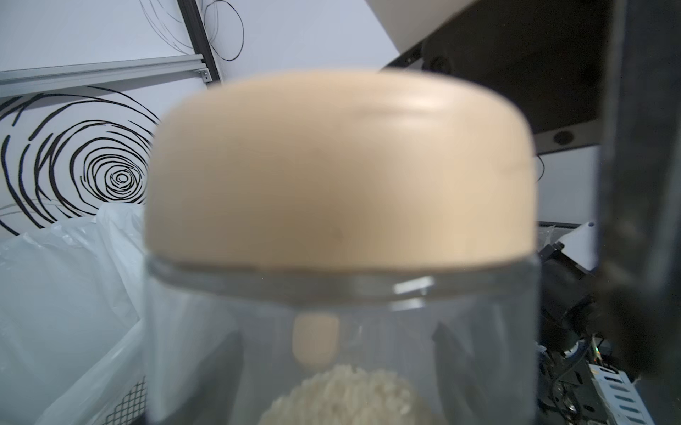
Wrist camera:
(1) Please determine whether the surface at column 543, row 125 is closer to the camera than the surface at column 64, row 289. (Y/N)
Solution: Y
(2) From the camera, how far is the surface at column 141, row 194?
Solution: It's roughly 21.1 in from the lens.
(3) Find the real distance, not the image one, between the surface at column 87, row 279 and the surface at column 141, row 194.
Solution: 13.5 in
(4) distance camera the surface at column 132, row 229
Solution: It's roughly 9.6 in from the lens.
(5) Is the surface at column 87, row 279 or is the surface at column 122, row 187 the farther one from the camera?
Solution: The surface at column 122, row 187 is the more distant one.
(6) How far is the surface at column 549, row 305 from where the picture was taken?
Solution: 11.8 in.
